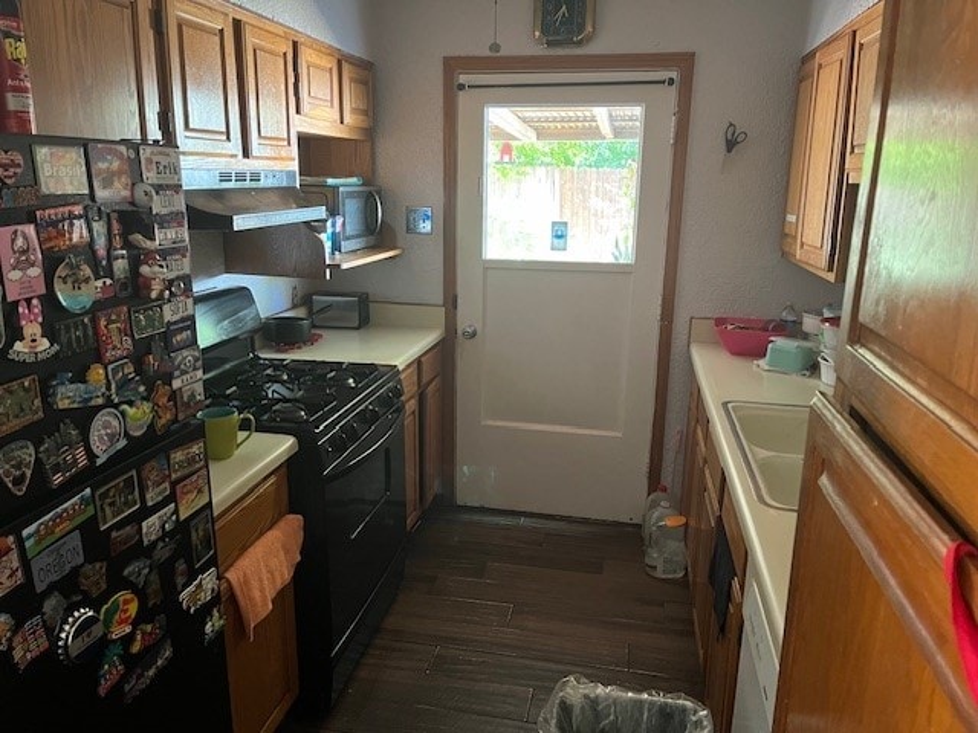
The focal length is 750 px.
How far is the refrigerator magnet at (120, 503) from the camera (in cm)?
128.3
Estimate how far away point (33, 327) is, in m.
1.09
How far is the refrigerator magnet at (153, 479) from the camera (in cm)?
137.7
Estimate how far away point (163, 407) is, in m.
1.40
